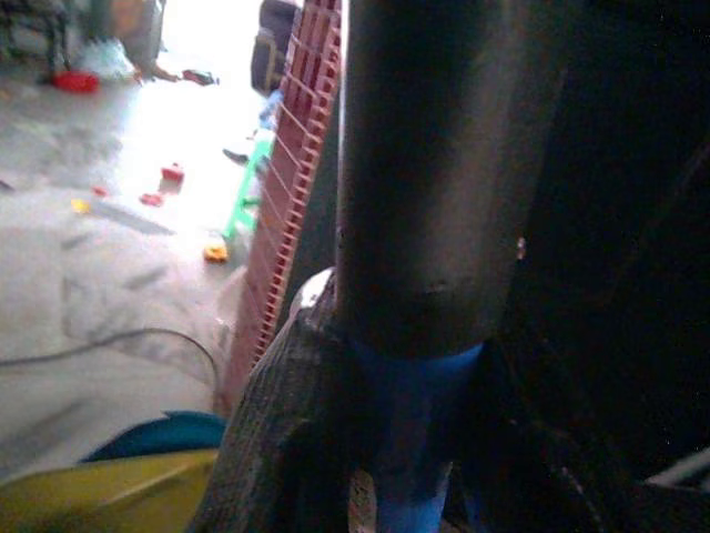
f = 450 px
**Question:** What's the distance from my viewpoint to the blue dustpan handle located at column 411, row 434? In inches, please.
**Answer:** 2.7 inches

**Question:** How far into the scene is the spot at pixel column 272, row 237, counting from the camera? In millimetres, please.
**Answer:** 785 millimetres

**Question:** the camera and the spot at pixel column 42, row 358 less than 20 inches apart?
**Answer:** no

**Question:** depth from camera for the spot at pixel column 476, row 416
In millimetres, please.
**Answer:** 69 millimetres

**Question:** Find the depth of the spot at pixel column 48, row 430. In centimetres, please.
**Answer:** 88.4 centimetres

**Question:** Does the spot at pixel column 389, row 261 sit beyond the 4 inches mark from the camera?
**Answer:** no

